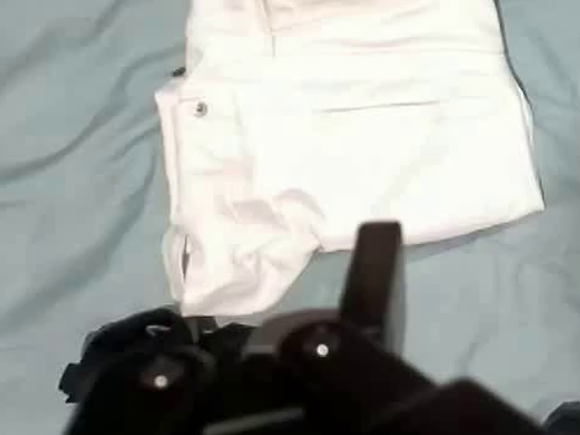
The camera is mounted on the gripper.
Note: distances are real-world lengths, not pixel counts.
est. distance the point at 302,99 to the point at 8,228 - 269mm
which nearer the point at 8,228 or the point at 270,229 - The point at 270,229
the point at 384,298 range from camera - 129mm
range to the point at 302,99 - 589mm
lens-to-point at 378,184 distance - 600mm
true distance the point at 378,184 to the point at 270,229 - 76mm
